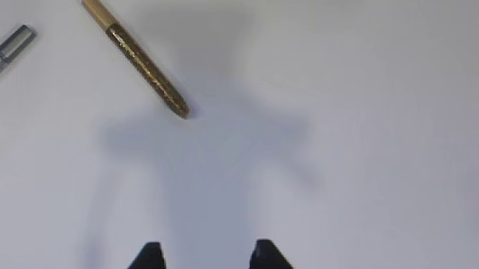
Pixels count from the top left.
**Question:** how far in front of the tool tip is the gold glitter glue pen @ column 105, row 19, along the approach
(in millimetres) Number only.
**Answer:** 289

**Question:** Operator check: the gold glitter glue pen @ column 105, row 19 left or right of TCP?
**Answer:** left

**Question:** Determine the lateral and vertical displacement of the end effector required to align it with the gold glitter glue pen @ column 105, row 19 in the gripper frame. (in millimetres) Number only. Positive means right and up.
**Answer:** [-79, 28]

